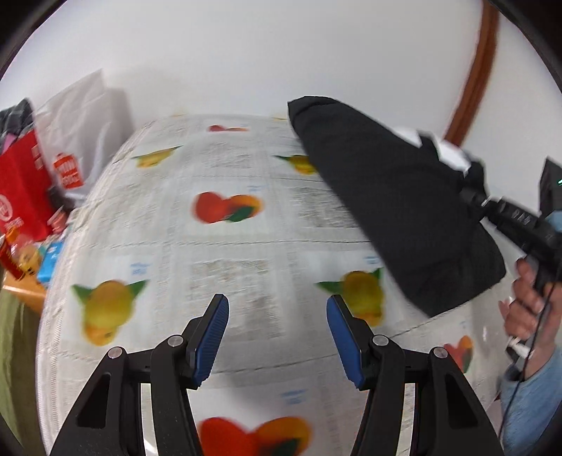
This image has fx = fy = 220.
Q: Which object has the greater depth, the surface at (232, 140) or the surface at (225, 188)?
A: the surface at (232, 140)
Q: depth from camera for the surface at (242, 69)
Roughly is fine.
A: 14 inches
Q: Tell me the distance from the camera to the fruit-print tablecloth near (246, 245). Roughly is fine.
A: 8 inches
